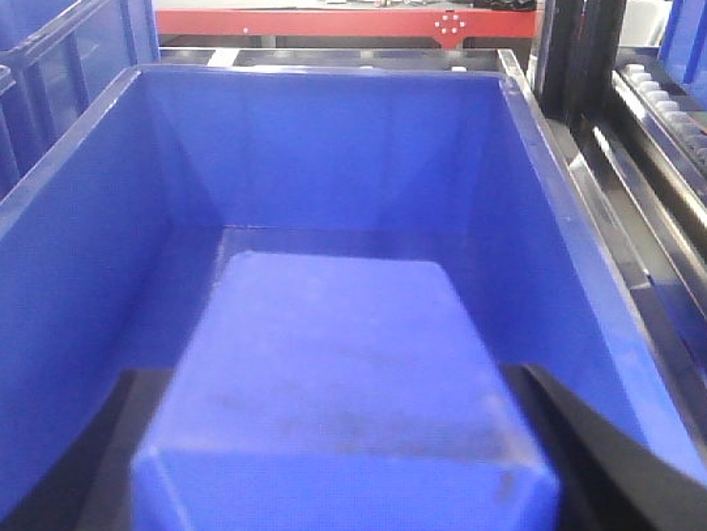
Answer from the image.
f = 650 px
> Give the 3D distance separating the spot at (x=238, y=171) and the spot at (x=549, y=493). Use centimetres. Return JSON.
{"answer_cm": 59.7}
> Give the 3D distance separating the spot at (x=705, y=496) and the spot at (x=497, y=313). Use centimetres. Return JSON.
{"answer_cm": 47.0}
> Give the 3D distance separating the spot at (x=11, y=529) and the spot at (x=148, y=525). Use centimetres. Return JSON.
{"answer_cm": 1.9}
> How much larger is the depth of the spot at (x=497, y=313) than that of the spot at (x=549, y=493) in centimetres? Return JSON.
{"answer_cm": 47.2}
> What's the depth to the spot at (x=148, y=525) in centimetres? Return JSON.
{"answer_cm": 6.6}
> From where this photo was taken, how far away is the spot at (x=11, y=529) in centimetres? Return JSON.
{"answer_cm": 7.2}
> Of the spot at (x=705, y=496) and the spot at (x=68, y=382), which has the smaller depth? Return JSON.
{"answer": "spot at (x=705, y=496)"}
